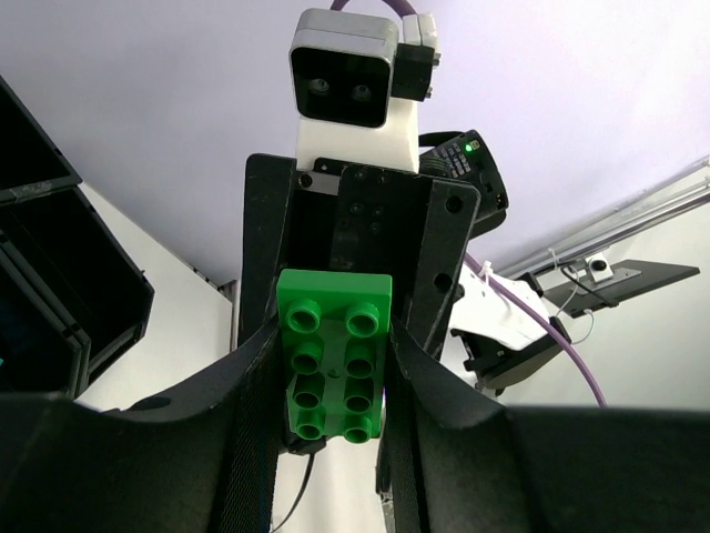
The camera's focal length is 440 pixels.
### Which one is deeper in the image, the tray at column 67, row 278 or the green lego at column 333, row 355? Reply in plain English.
It would be the tray.

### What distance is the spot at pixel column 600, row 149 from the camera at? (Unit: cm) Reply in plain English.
It's roughly 72.2 centimeters from the lens.

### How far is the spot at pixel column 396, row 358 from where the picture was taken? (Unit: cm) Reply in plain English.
Looks like 10.5 centimeters.

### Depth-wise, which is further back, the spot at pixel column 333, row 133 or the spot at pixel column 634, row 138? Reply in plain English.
The spot at pixel column 634, row 138, I'd say.

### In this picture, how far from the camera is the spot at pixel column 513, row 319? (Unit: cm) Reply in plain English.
Estimated at 43.7 centimeters.

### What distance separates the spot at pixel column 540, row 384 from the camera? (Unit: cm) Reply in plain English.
Somewhere near 153.8 centimeters.

